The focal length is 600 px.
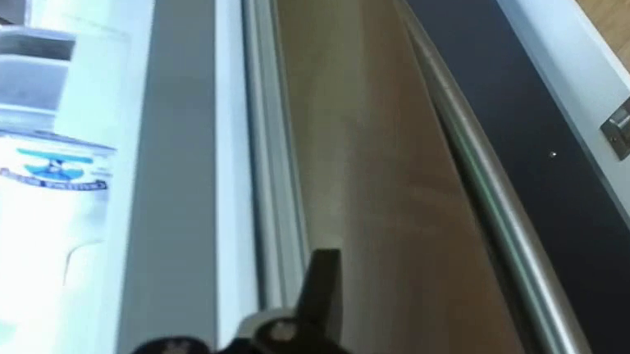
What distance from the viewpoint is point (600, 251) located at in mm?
649

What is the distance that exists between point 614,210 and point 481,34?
1.393 ft

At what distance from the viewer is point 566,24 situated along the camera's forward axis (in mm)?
905

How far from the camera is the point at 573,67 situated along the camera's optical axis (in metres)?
0.865

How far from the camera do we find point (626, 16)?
1.744 meters

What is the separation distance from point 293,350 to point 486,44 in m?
0.921

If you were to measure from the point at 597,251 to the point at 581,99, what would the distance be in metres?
0.275

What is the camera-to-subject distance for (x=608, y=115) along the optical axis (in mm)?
784

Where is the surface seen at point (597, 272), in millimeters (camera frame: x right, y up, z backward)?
(318, -107, -642)

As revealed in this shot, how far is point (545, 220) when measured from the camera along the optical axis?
0.730 meters

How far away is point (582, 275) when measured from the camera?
657 millimetres

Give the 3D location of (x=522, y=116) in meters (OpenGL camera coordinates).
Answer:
(0.293, 0.086, -0.826)

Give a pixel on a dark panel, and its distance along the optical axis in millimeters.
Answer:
[505, 76], 887 millimeters

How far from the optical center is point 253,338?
0.380 ft
